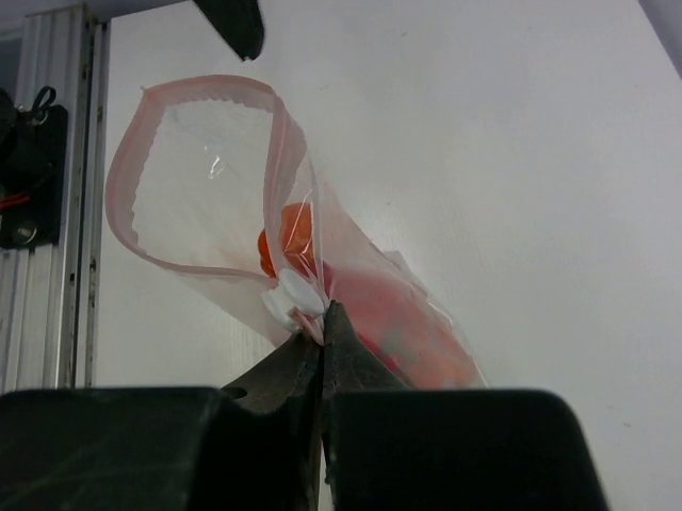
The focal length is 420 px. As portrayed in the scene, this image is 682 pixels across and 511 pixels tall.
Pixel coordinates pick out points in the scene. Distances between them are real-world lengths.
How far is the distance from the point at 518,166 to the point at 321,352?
42.8 centimetres

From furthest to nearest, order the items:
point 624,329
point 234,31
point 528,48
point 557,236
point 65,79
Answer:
point 65,79, point 528,48, point 557,236, point 624,329, point 234,31

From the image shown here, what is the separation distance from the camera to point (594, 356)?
387 mm

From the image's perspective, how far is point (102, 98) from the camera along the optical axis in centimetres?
56.5

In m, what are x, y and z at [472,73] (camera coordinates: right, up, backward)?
(0.156, 0.223, -0.505)

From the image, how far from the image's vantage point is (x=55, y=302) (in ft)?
1.54

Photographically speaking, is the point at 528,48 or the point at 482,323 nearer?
the point at 482,323

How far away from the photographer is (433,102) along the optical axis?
0.50m

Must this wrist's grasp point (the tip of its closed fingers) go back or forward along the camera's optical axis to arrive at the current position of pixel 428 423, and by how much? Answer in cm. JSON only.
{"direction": "back", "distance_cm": 11.7}

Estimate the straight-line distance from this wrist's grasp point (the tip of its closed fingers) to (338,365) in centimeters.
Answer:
6.1

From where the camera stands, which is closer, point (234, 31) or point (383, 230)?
point (234, 31)

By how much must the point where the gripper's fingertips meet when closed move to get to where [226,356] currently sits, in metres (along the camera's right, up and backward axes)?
(-0.113, -0.080, -0.277)

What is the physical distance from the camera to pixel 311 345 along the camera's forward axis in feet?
0.33

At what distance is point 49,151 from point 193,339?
0.32 meters

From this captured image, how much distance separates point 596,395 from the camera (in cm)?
37.6

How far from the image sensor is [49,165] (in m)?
0.51

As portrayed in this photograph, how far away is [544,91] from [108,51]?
585mm

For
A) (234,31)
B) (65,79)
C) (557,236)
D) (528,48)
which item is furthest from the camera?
(65,79)

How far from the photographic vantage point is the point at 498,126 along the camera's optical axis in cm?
47.7

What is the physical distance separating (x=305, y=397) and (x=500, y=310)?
0.38 meters

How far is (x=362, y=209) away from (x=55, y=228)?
0.36 metres

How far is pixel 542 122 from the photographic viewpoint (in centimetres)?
47.2

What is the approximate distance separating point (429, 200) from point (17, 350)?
1.570 ft

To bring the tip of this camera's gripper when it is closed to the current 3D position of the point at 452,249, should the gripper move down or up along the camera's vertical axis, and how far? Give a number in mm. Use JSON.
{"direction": "up", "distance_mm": 28}

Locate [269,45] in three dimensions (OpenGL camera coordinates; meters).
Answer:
(-0.099, 0.285, -0.558)

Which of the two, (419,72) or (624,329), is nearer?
(624,329)

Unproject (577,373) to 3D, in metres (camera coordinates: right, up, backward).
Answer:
(0.215, -0.105, -0.383)
